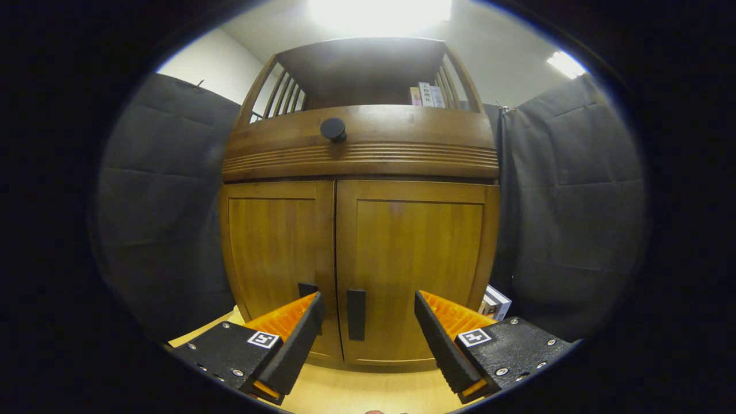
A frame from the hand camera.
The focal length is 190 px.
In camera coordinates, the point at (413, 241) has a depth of 11.0 inches.
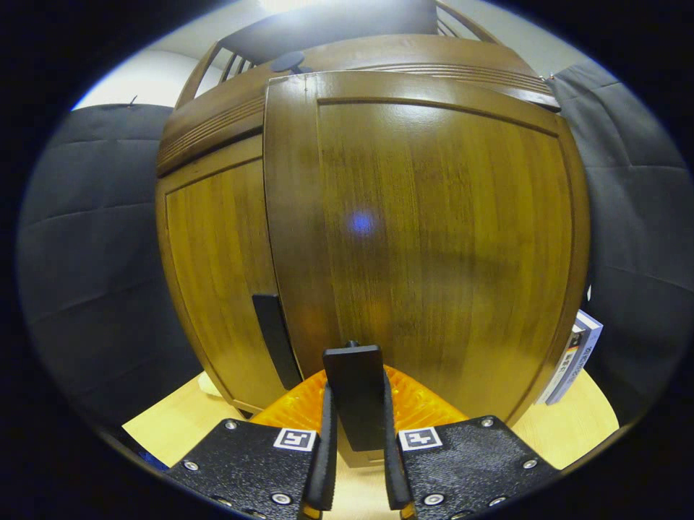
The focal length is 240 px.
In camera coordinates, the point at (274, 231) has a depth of 5.9 inches.
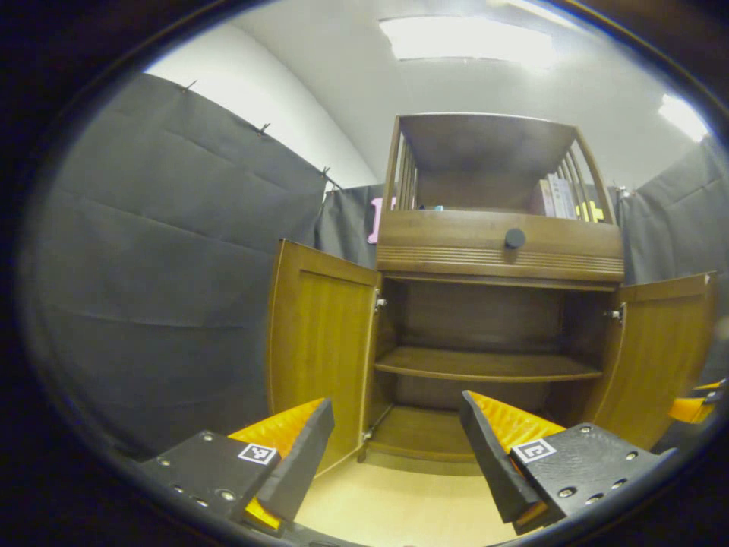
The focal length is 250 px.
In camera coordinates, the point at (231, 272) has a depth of 42.3 inches.
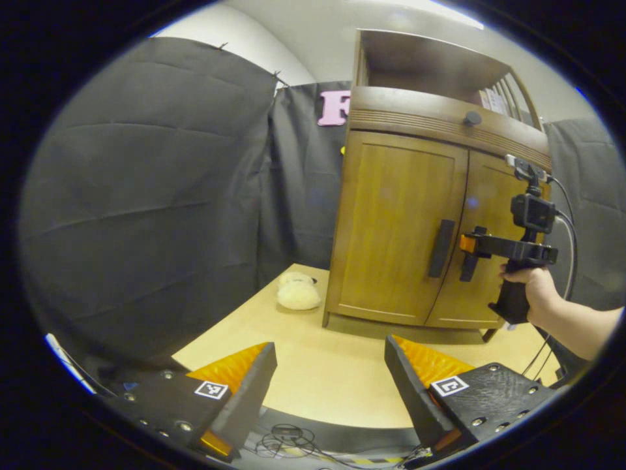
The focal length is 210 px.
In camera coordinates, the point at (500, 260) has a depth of 14.7 inches.
